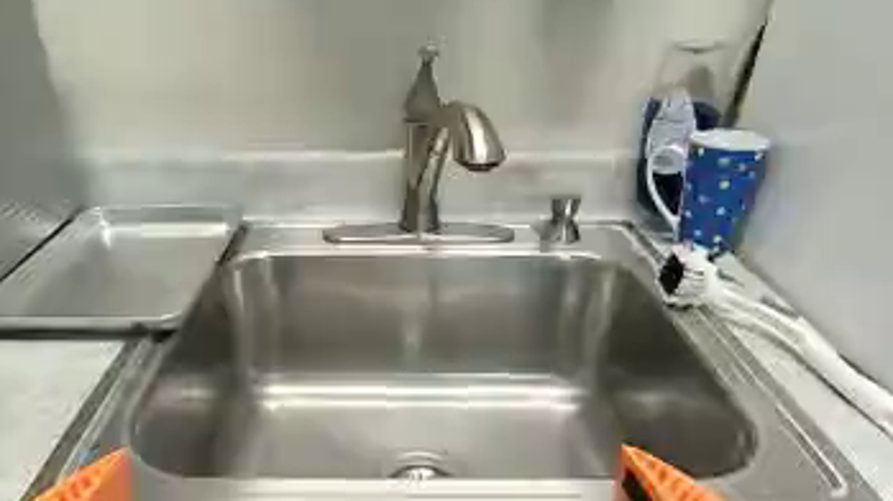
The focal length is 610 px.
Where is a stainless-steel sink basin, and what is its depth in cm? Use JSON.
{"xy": [349, 377], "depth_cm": 86.7}
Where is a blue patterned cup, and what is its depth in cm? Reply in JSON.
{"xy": [722, 159], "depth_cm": 71.3}
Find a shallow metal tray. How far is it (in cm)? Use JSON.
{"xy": [126, 269], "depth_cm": 76.0}
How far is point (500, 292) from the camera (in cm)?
82.0
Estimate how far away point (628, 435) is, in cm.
74.9
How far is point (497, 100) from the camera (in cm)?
85.4
